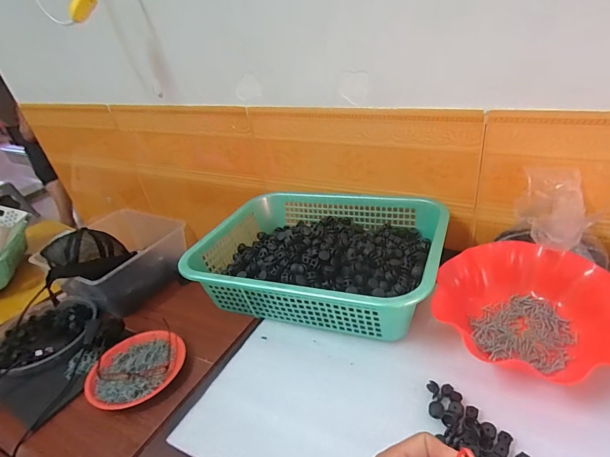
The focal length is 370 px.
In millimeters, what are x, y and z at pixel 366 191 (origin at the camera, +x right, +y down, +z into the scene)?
(122, -71, 713)

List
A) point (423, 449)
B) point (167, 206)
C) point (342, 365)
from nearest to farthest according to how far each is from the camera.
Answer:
point (423, 449)
point (342, 365)
point (167, 206)

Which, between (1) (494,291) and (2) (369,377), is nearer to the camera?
(2) (369,377)

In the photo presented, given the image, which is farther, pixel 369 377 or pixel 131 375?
pixel 131 375

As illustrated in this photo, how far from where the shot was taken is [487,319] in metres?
0.495

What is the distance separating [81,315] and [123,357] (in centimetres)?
20.6

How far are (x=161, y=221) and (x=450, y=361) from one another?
1139 mm

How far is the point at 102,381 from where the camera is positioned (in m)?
0.762

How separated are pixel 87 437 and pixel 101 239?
50.0 centimetres

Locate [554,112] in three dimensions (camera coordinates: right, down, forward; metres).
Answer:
(0.344, -0.158, 0.493)

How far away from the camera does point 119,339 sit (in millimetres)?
883

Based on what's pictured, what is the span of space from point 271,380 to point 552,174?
470mm

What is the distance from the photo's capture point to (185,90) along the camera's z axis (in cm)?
89.7

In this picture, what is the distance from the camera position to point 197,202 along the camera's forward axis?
1.134 meters

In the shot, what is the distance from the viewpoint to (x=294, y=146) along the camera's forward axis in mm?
767

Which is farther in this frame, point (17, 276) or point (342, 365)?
point (17, 276)

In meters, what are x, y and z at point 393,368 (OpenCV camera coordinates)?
(0.115, 0.181, 0.459)

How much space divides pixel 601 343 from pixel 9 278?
1.518 metres

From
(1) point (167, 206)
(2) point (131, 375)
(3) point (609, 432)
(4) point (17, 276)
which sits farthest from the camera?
(4) point (17, 276)

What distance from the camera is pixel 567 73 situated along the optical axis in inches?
18.99

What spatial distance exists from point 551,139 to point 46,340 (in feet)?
3.629

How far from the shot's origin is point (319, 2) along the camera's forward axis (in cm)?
70.1

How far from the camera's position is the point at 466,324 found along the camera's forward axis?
490 mm
